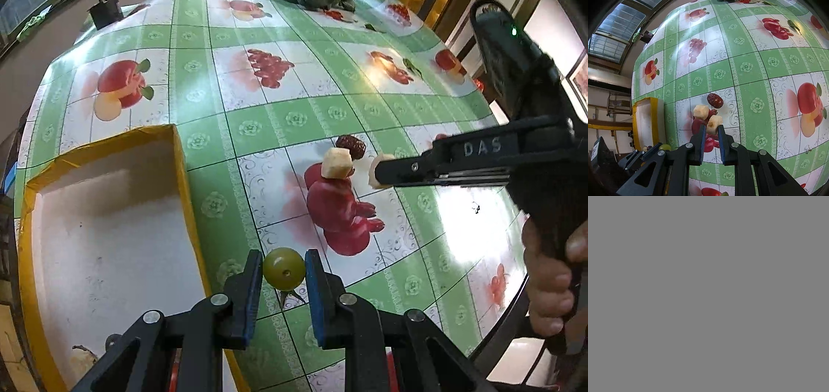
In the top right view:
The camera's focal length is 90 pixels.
The span of the date near <715, 100> from edge to edge is two centimetres.
The maximum extent of the pale fruit chunk near <714, 123> is roughly three centimetres.
From the camera's viewpoint, the farther of the pale fruit chunk near <714, 123> and the date near <715, 100> is the date.
